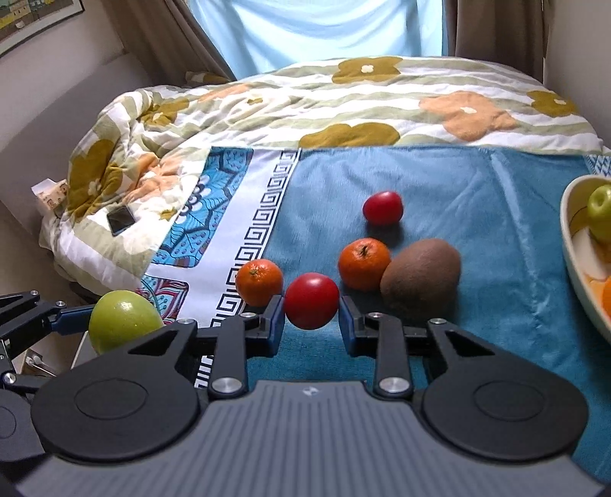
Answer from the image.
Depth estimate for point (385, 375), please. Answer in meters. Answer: Approx. 0.062 meters
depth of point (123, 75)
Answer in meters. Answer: Approx. 1.089 meters
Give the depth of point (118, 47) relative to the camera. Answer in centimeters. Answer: Approx. 108.8 centimeters
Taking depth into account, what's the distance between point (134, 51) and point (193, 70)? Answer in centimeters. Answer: Approx. 40.2 centimeters
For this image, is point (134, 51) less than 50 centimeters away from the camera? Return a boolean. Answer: False
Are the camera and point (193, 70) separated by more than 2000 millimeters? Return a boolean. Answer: False
